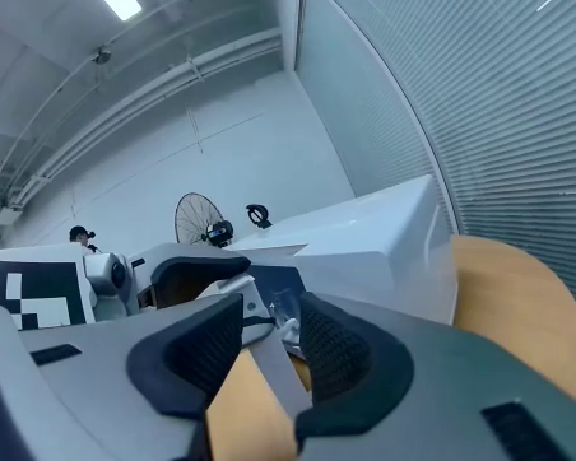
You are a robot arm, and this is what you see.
| the spot at pixel 241,27 z distance from camera | 5.1 ft |
| measured depth of the spot at pixel 148,111 | 6.2 ft |
| the spot at pixel 422,251 depth | 0.6 ft |
| the spot at pixel 367,262/the spot at pixel 158,203 farther from lens | the spot at pixel 158,203 |
| camera depth of the spot at pixel 181,54 | 5.1 ft |
| lens-to-spot at pixel 126,77 distance | 4.9 ft |
